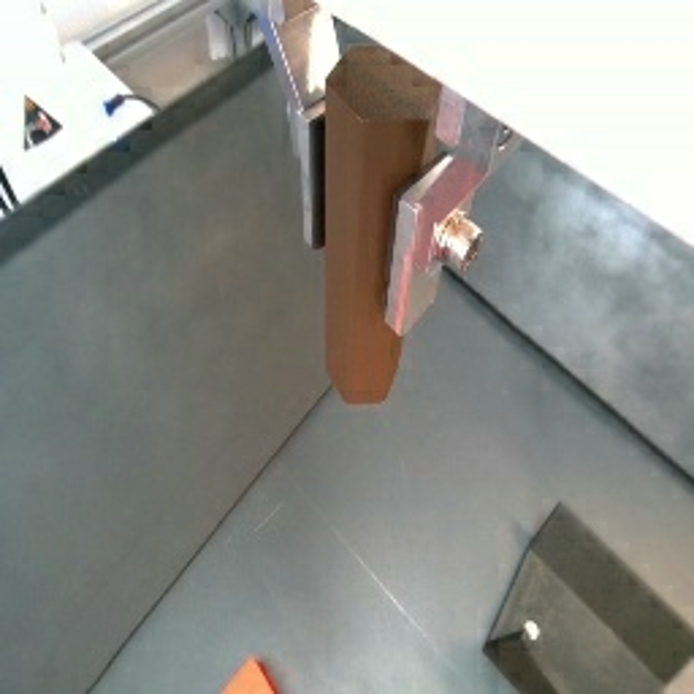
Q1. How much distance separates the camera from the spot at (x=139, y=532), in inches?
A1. 12.5 in

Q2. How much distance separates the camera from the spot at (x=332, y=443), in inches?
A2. 15.7 in

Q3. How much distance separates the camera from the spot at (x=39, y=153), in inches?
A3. 15.1 in

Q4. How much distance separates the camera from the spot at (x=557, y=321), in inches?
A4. 17.3 in

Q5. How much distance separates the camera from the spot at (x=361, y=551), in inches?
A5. 14.2 in

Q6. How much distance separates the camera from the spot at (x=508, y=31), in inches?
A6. 2.9 in

